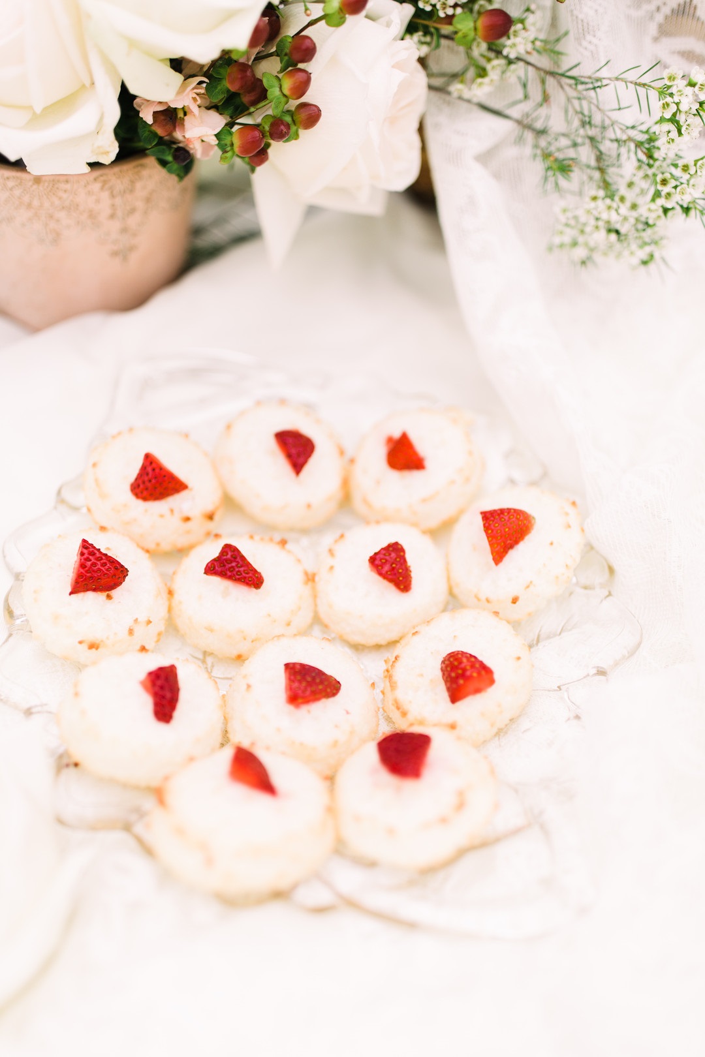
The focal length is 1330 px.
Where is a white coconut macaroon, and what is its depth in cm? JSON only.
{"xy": [242, 823], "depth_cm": 36.9}
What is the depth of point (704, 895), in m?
0.387
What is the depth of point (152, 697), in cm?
39.9
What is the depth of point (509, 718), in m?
0.424
